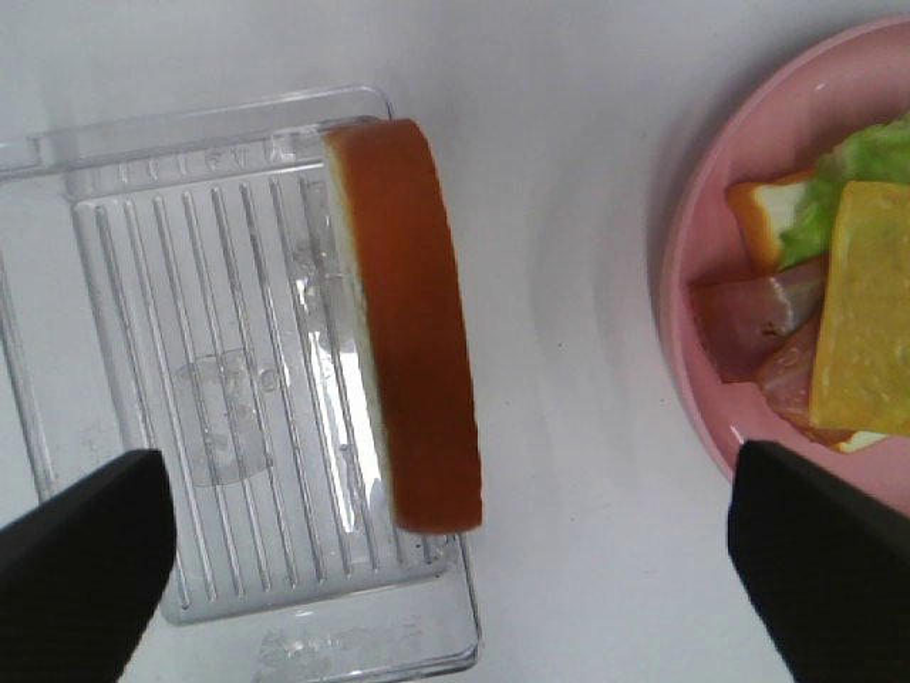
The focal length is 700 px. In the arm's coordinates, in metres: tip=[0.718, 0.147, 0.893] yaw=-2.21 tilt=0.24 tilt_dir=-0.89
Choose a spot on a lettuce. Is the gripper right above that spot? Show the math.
Lettuce: pixel (873, 152)
Spot straight below the gripper: (443, 450)
Offset right in the picture ~ 0.159 m
Offset up in the picture ~ 0.072 m
Picture right, in the arm's axes = (cos(yaw), sin(yaw)) = (cos(-2.21), sin(-2.21)) = (-0.597, -0.803)
Picture up, in the arm's axes = (-sin(yaw), cos(yaw)) = (0.803, -0.597)
Move = offset right * picture right + offset up * picture up = 0.159 * (-0.597, -0.803) + 0.072 * (0.803, -0.597) = (-0.037, -0.171) m
Target = tip + move = (0.718, 0.147) + (-0.037, -0.171) = (0.681, -0.024) m
Length of the move = sqrt((-0.037)**2 + (-0.171)**2) = 0.175 m
Lined up (within 0.02 m)? 0.175 >= 0.02, so no
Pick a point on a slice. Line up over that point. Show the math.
Slice: pixel (393, 241)
Spot straight below the gripper: (443, 450)
Offset right in the picture ~ -0.011 m
Offset up in the picture ~ 0.042 m
Picture right, in the arm's axes = (cos(yaw), sin(yaw)) = (cos(-2.21), sin(-2.21)) = (-0.597, -0.803)
Picture up, in the arm's axes = (-sin(yaw), cos(yaw)) = (0.803, -0.597)
Move = offset right * picture right + offset up * picture up = -0.011 * (-0.597, -0.803) + 0.042 * (0.803, -0.597) = (0.040, -0.016) m
Target = tip + move = (0.718, 0.147) + (0.040, -0.016) = (0.758, 0.131) m
Length of the move = sqrt(0.040**2 + (-0.016)**2) = 0.043 m
Lined up before the move (within 0.02 m)? 0.043 >= 0.02, so no
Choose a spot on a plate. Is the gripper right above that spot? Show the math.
Plate: pixel (848, 84)
Spot straight below the gripper: (443, 450)
Offset right in the picture ~ 0.160 m
Offset up in the picture ~ 0.099 m
Picture right, in the arm's axes = (cos(yaw), sin(yaw)) = (cos(-2.21), sin(-2.21)) = (-0.597, -0.803)
Picture up, in the arm's axes = (-sin(yaw), cos(yaw)) = (0.803, -0.597)
Move = offset right * picture right + offset up * picture up = 0.160 * (-0.597, -0.803) + 0.099 * (0.803, -0.597) = (-0.016, -0.188) m
Target = tip + move = (0.718, 0.147) + (-0.016, -0.188) = (0.702, -0.041) m
Length of the move = sqrt((-0.016)**2 + (-0.188)**2) = 0.189 m
Lined up (within 0.02 m)? 0.189 >= 0.02, so no
